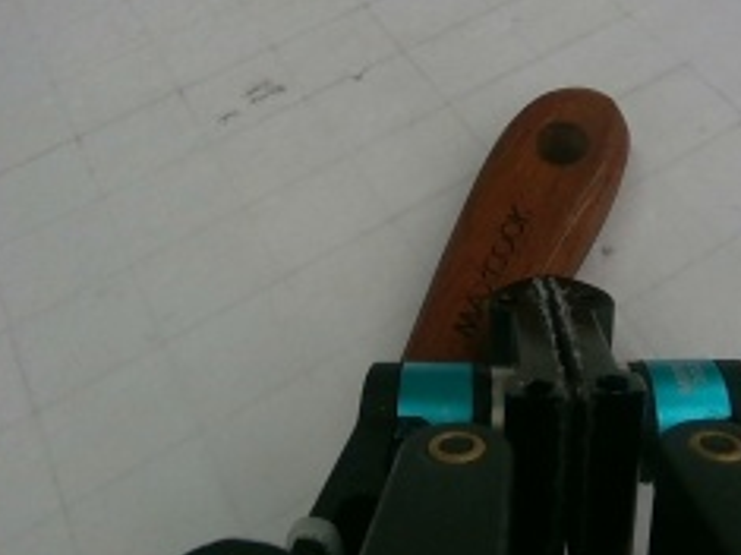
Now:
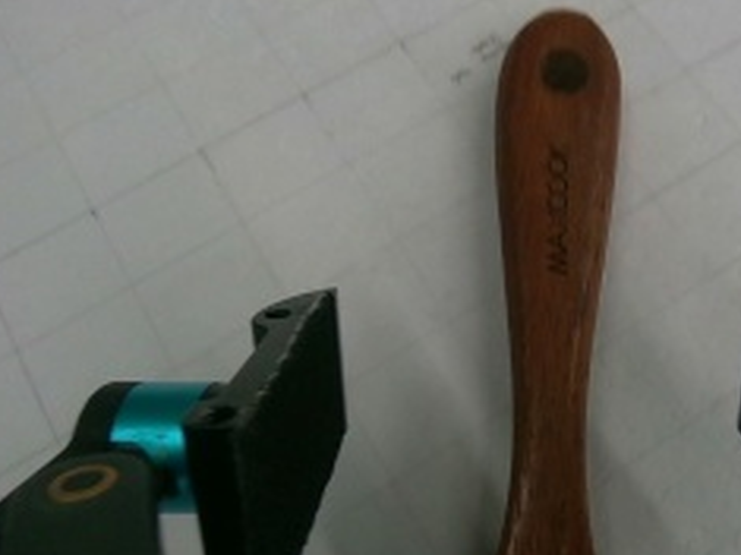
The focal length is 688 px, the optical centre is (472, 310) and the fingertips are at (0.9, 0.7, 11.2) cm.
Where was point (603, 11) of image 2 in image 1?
[374, 56]
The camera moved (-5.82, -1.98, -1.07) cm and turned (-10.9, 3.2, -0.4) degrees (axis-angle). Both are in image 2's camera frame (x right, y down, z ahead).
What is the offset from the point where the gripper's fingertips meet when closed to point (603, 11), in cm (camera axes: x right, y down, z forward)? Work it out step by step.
Match in image 1: (374, 56)
Lens distortion: small
Without the rotation = (374, 56) rotated by (10.9, -3.2, 0.4) degrees = (325, -111)
Shift in x = 325 - 603 = -278 px
Pixels from centre = 325 - 472 = -147 px
Depth = (focal length * move right - pixels from centre * move ahead) / shift = (688 * (-5.82) - (-147) * (-1.07)) / (-278) = (-4004.16 - 157.29) / (-278) = -4161.45 / (-278) = 15.0 cm
Right of the camera = (x - centre x) * depth / focal length = (603 - 472) * 15.0 / 688 = 2.9 cm
Down from the camera = (y - centre y) * depth / focal length = (11 - 310) * 15.0 / 688 = -6.5 cm
Offset = (right, down, depth) - fingertips = (2.9, -6.5, 15.0) - (0.9, 0.7, 11.2) = (2.0, -7.2, 3.8) cm
Between the fingers? no
